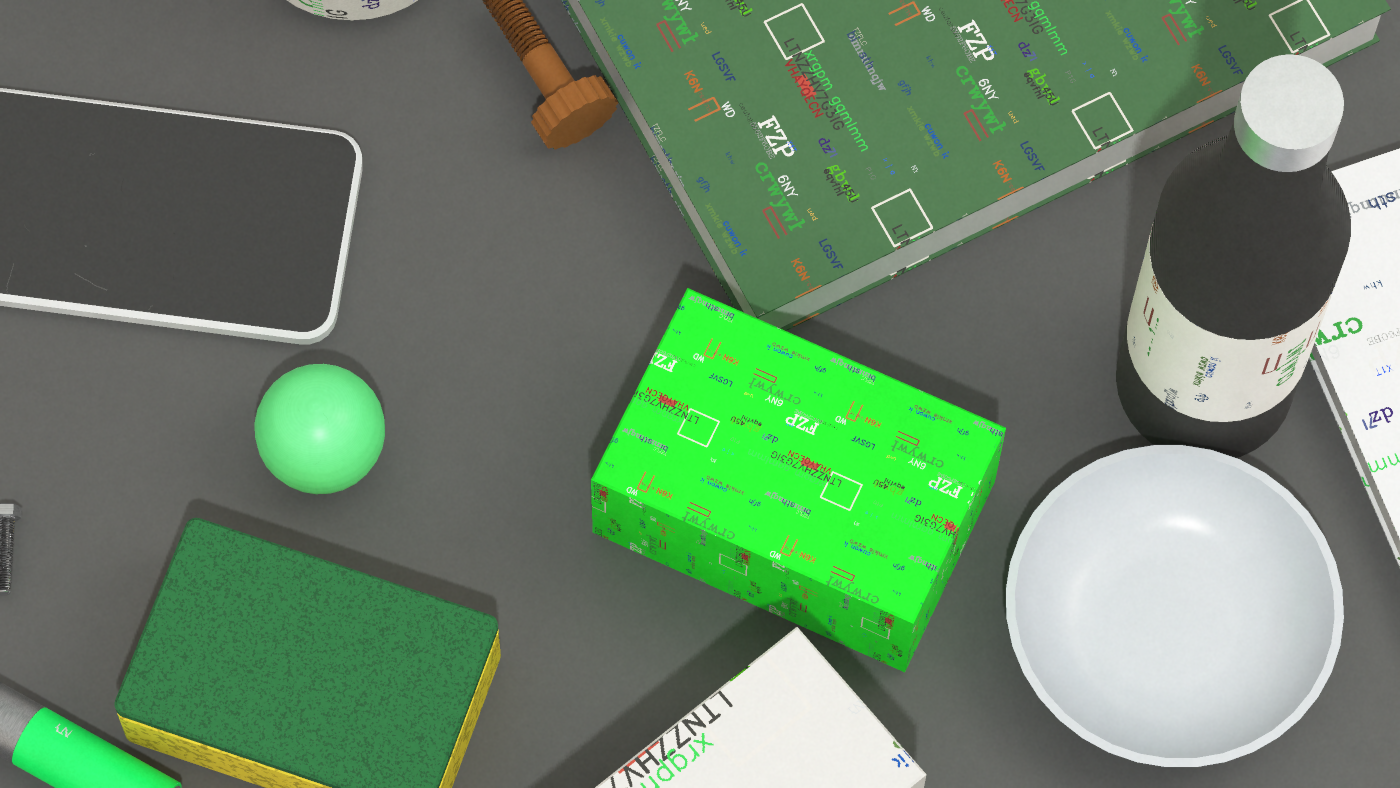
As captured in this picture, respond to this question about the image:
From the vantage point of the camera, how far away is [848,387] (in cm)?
154.5

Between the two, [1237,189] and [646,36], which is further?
[646,36]

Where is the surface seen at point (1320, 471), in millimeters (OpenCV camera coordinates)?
(207, 26, 1596)

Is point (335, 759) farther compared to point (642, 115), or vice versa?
point (642, 115)

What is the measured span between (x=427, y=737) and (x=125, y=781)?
0.324 ft

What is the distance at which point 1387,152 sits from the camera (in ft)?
5.366

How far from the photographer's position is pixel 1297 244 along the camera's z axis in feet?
4.742

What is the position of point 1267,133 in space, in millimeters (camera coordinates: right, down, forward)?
(164, -75, 1386)

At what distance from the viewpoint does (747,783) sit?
1474 mm

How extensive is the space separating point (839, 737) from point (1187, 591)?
15.8 cm

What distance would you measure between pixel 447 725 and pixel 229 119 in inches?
9.34

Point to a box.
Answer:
[795,479]

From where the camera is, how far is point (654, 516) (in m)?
1.539

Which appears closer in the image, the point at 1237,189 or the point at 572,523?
the point at 1237,189

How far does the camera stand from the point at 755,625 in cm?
157.5

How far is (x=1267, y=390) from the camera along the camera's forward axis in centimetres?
153.8

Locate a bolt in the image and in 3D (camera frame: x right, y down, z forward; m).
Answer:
(6, 543), at (-0.228, 0.049, 1.576)

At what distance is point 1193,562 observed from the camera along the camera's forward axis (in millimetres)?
1580

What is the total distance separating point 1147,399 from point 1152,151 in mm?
106
